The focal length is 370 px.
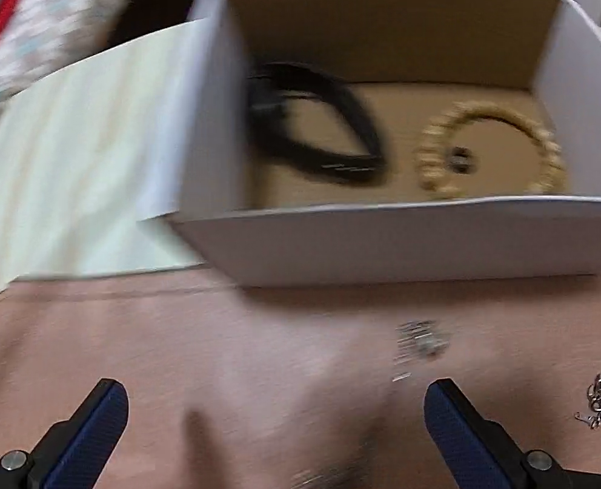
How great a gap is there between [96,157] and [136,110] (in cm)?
3.9

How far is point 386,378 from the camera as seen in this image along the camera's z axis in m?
0.134

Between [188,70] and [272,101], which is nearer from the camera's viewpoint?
[188,70]

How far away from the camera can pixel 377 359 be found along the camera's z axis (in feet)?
0.449

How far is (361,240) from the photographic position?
104 millimetres

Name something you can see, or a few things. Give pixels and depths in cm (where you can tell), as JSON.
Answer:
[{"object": "gold bangle", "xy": [489, 153]}, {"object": "box", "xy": [423, 244], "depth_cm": 10.7}]

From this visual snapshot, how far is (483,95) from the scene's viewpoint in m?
0.178

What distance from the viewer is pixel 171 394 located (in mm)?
141

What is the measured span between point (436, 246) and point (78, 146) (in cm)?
22.1

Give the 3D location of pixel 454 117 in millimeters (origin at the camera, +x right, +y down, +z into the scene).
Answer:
(78, -65, 170)

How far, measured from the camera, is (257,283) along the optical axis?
14.9 centimetres

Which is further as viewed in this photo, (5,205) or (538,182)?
(5,205)

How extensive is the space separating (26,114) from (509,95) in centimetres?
35.4

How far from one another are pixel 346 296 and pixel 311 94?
10.6 cm

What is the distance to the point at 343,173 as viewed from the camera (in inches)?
6.40

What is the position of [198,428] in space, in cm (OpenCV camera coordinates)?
(-4.1, 7.4, 13.4)

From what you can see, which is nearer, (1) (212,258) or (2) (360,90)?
(1) (212,258)

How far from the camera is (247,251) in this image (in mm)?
113
